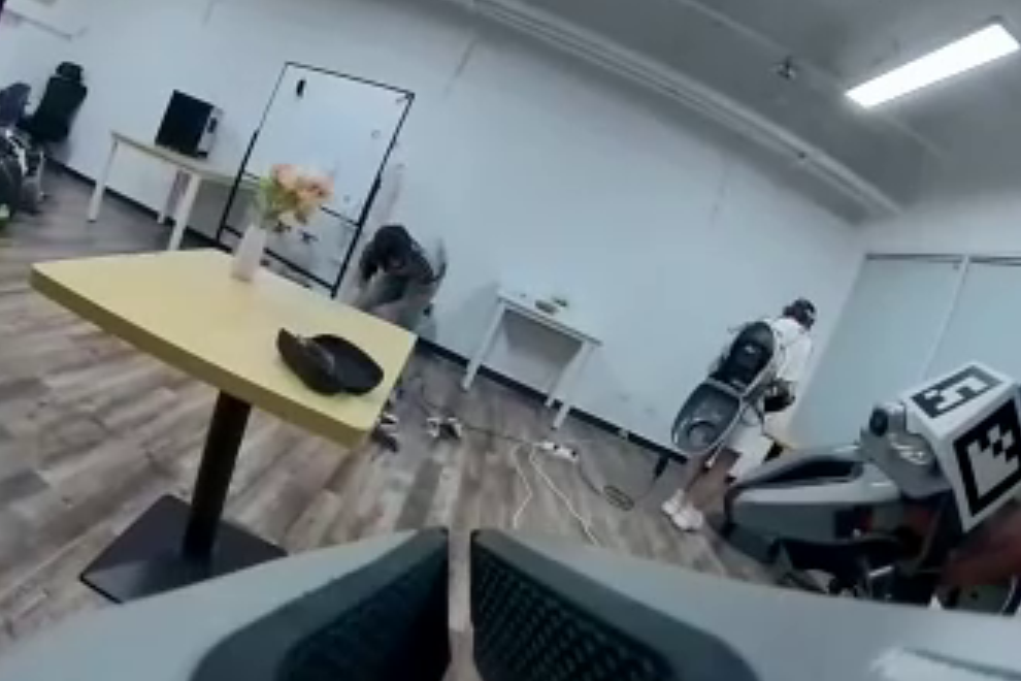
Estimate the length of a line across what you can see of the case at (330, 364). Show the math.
Actual size ≈ 16.0 cm
Edges: (283, 359), (382, 371)
Size in pixels = √((382 − 283)² + (371 − 359)²) = 100 px
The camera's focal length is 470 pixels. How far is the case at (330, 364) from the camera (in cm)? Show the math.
Depth = focal length × actual size ÷ size in pixels = 470 × 16.0 ÷ 100 = 75.2 cm
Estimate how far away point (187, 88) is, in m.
4.09
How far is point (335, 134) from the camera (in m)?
3.01
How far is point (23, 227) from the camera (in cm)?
248.6
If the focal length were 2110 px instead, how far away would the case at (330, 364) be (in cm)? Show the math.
Depth = focal length × actual size ÷ size in pixels = 2110 × 16.0 ÷ 100 = 337.6 cm
